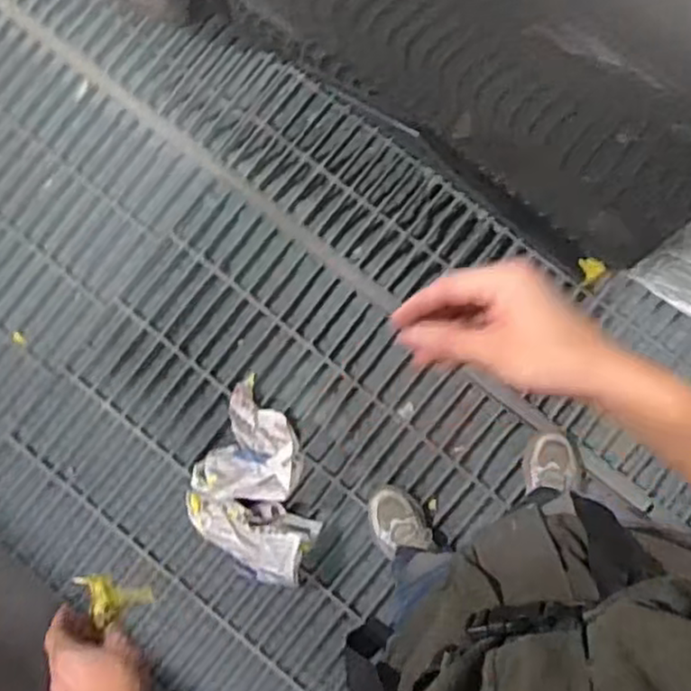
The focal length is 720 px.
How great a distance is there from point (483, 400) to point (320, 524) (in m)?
0.43

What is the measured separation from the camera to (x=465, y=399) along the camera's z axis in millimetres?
1501

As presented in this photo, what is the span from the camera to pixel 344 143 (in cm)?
158.9

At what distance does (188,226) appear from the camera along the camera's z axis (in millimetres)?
1594

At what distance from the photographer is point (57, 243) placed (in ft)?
5.33

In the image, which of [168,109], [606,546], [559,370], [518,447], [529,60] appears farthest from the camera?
[168,109]

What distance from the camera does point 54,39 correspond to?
5.512 feet

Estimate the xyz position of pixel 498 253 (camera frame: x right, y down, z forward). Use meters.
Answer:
(0.325, -0.194, 1.530)

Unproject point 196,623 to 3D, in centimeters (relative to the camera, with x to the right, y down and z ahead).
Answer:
(-31.3, 58.3, 150.9)

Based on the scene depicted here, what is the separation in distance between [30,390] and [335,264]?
0.72 metres

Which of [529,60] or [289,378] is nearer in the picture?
[529,60]

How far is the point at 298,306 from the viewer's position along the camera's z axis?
5.083 ft

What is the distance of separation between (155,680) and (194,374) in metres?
0.64

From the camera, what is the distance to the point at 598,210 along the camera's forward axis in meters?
0.83

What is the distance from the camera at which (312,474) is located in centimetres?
151.9

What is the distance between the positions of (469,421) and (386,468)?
20.0 centimetres

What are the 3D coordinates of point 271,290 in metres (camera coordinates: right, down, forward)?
(-0.160, -0.121, 1.569)

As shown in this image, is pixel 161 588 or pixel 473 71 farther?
pixel 161 588

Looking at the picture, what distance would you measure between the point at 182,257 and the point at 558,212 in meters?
0.94

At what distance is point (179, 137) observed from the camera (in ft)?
5.30

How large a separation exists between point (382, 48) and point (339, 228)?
758mm

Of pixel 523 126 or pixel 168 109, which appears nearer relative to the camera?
pixel 523 126

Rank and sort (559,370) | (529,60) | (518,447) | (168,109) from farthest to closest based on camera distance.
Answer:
(168,109), (518,447), (529,60), (559,370)
